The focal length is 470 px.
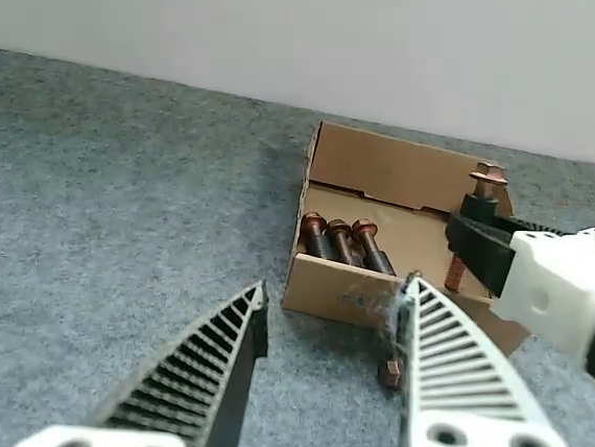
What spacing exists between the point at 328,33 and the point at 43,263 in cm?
31.8

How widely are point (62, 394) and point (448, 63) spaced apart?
1.401ft

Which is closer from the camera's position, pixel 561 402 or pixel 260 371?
pixel 260 371

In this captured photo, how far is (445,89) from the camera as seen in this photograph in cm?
48.3

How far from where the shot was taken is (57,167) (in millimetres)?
355

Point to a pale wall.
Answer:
[378, 37]

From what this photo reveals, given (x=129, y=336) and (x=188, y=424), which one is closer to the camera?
(x=188, y=424)

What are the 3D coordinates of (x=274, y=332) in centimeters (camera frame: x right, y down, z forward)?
(-1.4, 6.7, 28.9)

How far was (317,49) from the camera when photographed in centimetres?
45.8

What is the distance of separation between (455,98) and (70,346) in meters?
0.418

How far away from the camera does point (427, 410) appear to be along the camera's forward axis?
0.081 meters

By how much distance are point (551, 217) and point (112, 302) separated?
386mm

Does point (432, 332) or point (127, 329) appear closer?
point (432, 332)

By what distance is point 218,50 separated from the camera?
0.460 m

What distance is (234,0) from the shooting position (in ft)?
1.409

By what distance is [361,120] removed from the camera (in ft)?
1.663

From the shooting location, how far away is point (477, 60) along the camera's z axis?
0.462 m

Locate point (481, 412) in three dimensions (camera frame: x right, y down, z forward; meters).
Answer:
(0.032, 0.032, 0.081)
